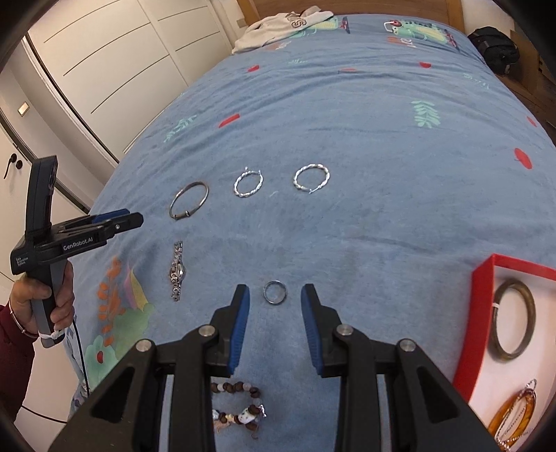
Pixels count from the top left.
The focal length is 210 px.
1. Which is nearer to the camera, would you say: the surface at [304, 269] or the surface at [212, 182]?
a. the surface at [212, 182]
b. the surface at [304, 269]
b
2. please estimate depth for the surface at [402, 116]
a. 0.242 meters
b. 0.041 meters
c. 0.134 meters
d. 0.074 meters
a
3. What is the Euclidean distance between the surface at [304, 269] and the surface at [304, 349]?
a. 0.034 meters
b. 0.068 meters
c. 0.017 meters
b
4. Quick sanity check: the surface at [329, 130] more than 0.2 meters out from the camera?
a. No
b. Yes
b
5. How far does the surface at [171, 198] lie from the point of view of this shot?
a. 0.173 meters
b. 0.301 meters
b
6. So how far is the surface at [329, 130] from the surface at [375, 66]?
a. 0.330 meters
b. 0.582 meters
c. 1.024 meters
a
